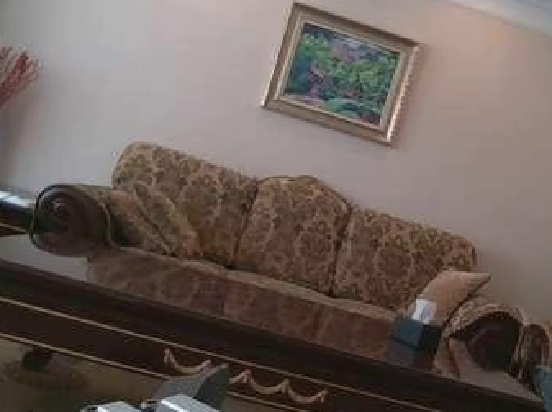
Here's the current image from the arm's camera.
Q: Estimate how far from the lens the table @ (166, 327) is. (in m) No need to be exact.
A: ~1.73 m
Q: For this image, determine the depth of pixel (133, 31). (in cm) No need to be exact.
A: ~379 cm
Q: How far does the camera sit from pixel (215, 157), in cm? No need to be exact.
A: ~379 cm
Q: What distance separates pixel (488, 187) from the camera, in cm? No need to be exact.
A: ~375 cm
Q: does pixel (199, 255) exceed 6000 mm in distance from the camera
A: No
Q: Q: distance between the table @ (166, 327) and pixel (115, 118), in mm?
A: ~2306 mm
